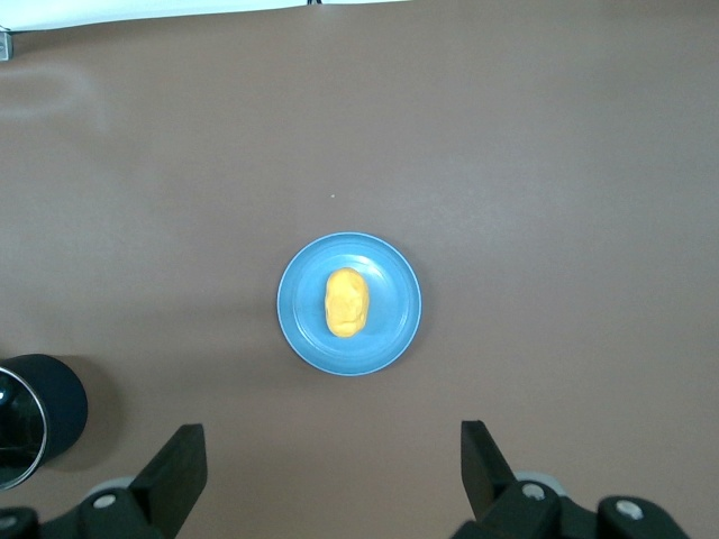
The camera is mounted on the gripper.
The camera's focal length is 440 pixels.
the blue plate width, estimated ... 0.196 m.
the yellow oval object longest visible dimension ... 0.092 m.
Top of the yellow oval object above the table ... 0.061 m.
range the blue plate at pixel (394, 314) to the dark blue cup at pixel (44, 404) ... 0.476 m.
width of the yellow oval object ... 0.057 m.
